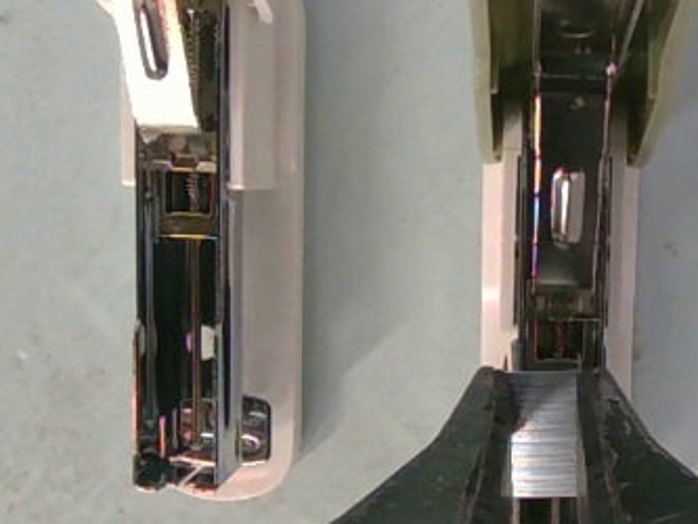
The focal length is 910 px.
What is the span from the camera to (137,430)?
0.554ft

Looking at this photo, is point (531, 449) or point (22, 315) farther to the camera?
point (22, 315)

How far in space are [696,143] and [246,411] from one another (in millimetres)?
103

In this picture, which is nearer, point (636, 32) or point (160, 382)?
point (636, 32)

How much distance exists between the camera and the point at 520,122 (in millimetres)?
143

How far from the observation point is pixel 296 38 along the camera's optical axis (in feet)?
0.587

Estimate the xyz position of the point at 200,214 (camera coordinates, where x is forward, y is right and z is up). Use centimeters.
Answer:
(16.6, -2.5, 0.8)

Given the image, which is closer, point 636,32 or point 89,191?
point 636,32

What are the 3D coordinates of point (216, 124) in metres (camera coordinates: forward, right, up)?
(0.161, -0.021, 0.023)

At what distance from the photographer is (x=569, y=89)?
13.4 centimetres

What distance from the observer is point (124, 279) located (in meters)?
0.198

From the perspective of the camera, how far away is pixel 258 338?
0.598 feet

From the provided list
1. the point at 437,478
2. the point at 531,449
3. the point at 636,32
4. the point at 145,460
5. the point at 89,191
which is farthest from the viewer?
the point at 89,191

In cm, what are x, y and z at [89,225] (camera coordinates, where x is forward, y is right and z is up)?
(19.8, -5.1, 0.7)

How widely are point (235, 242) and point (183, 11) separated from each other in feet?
0.132

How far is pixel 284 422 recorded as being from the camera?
7.32 inches

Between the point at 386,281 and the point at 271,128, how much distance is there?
0.038 m

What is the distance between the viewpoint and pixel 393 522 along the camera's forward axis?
0.085 meters

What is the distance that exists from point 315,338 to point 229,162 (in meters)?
0.045

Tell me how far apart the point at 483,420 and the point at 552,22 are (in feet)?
0.175

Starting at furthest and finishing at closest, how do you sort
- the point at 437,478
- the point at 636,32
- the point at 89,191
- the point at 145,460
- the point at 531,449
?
the point at 89,191
the point at 145,460
the point at 531,449
the point at 636,32
the point at 437,478

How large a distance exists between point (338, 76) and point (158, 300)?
0.056 metres

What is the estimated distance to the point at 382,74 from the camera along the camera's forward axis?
0.598 feet
